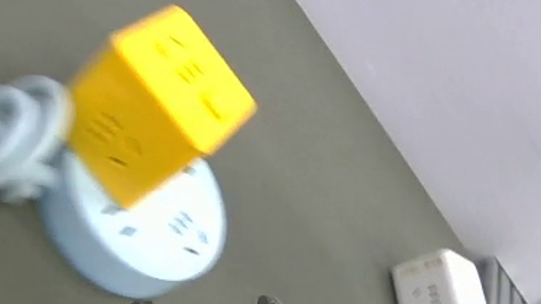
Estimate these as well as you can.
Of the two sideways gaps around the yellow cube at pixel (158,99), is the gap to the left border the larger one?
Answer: no
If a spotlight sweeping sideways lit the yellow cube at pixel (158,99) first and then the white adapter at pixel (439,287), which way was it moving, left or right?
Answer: right
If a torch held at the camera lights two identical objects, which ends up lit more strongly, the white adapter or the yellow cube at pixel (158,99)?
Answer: the yellow cube
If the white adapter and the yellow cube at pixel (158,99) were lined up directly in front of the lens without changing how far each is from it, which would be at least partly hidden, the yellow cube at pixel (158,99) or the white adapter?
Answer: the white adapter
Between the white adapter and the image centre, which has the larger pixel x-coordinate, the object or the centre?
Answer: the object
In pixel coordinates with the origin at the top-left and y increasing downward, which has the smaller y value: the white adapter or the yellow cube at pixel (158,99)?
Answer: the yellow cube
